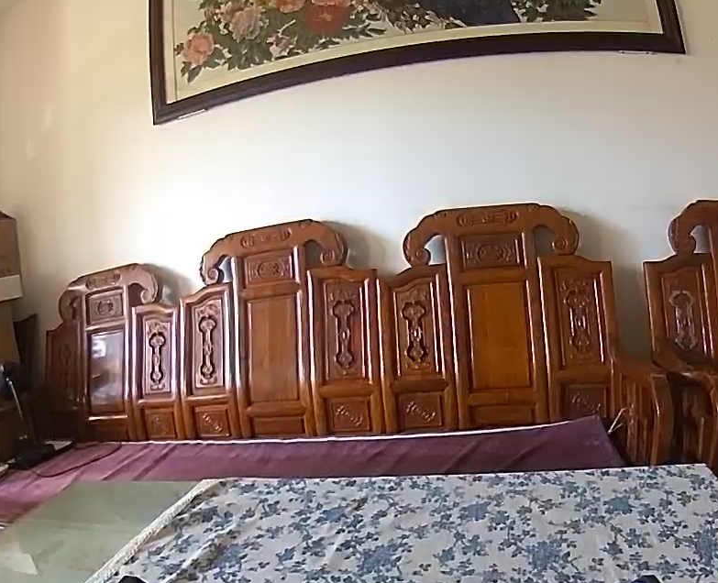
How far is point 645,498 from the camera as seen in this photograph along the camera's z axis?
0.77 metres

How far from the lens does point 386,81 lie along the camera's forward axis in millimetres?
1756

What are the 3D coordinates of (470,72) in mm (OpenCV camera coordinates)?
(336, -711, 1686)

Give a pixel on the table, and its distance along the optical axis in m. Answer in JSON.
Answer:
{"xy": [422, 533], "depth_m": 0.767}

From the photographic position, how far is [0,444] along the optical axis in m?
1.75

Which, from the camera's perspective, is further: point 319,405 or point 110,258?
point 110,258

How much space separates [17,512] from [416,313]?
1369 millimetres

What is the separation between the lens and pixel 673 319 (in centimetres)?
147.2

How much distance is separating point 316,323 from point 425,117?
73.8cm

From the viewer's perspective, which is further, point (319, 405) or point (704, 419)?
point (319, 405)

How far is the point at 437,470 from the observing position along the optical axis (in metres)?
1.27

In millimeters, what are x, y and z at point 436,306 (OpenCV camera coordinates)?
(230, 43, 1676)

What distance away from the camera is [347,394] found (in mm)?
1705

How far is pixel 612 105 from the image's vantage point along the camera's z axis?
5.160 feet

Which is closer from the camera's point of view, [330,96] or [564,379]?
[564,379]

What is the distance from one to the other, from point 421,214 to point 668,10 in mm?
1098

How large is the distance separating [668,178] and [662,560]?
4.295ft

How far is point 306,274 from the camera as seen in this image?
180.3 cm
